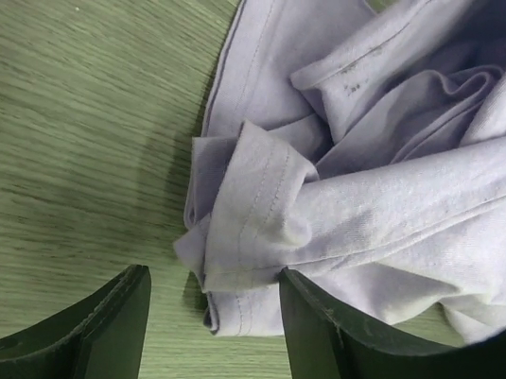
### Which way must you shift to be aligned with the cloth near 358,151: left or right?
Right, that's it.

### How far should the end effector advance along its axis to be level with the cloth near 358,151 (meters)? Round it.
It's 0.06 m.

